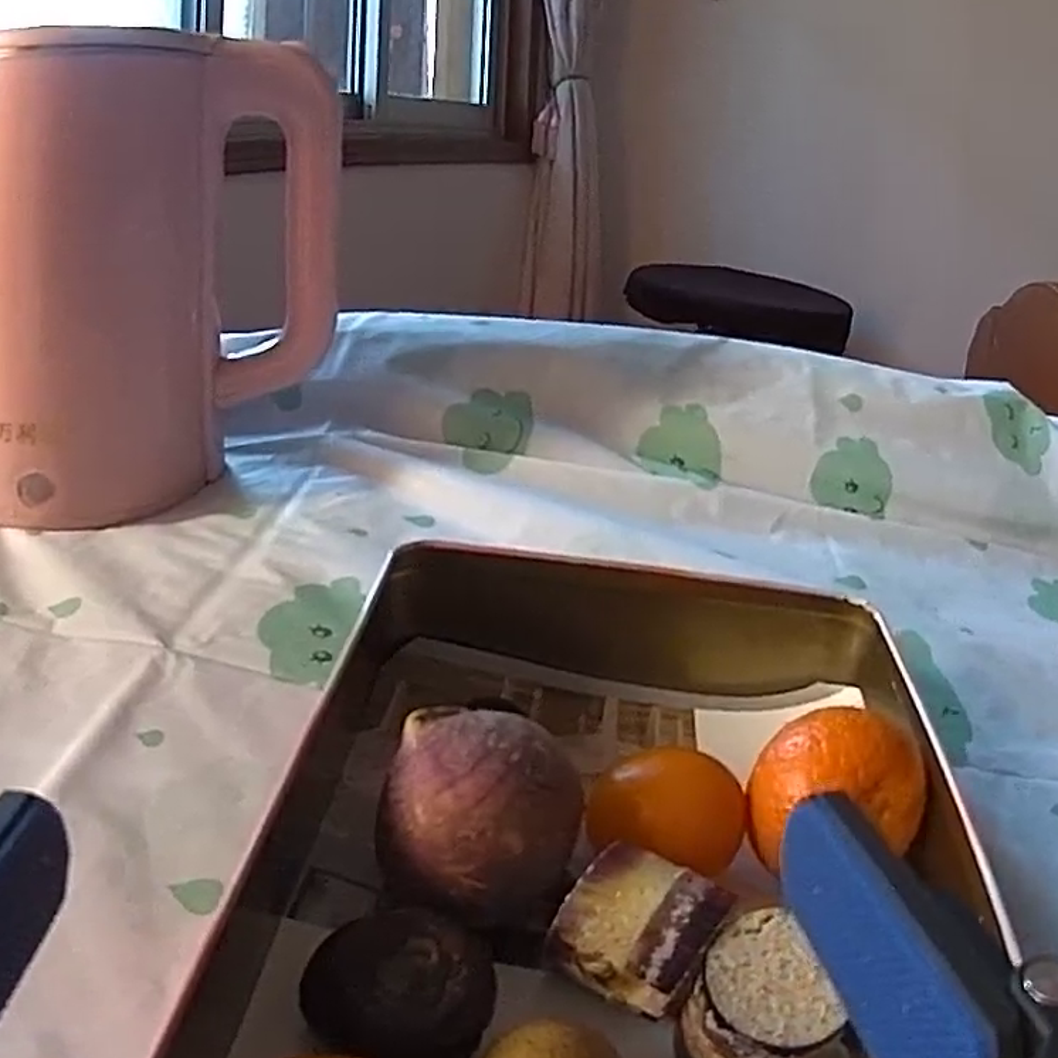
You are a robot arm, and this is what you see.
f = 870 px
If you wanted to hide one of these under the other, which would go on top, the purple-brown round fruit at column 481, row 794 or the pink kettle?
the pink kettle
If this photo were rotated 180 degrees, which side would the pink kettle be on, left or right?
right
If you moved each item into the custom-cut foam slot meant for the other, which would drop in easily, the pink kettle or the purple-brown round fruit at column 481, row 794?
the purple-brown round fruit
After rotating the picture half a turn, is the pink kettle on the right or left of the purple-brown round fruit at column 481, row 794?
right
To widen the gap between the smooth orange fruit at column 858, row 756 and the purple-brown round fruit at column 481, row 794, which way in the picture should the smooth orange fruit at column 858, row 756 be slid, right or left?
right
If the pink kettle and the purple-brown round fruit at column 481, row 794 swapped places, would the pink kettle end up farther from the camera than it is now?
no
